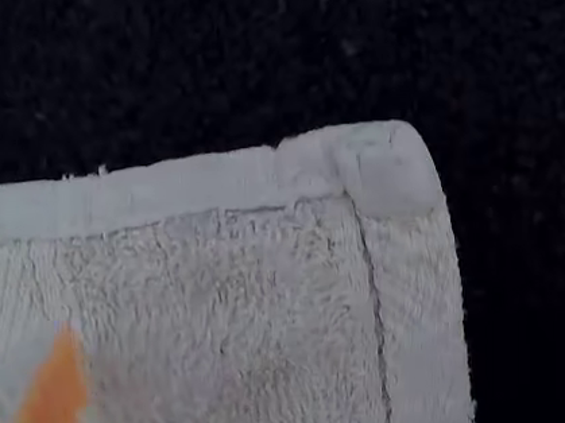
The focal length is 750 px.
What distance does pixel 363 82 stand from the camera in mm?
117

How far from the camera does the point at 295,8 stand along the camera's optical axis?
4.60 inches

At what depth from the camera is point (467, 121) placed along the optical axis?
0.378ft

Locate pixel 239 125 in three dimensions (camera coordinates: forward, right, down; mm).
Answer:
(119, -7, -14)

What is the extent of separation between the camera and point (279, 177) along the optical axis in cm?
11.7

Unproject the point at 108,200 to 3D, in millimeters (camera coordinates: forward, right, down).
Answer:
(122, -29, -2)

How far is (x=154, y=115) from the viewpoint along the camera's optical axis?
0.12m

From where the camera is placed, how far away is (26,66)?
0.403 feet

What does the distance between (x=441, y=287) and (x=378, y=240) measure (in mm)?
13

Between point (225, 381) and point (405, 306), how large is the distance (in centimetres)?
3.2

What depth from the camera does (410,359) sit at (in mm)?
117

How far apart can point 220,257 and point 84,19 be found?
0.156 feet

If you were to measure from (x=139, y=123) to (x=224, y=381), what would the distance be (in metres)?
0.04

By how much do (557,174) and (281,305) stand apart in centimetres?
5.0

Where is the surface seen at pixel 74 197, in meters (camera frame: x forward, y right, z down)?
(0.122, -0.035, -0.003)

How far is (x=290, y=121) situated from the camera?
118 mm

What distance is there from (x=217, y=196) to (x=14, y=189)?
0.04 m

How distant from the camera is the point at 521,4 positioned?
0.11 metres
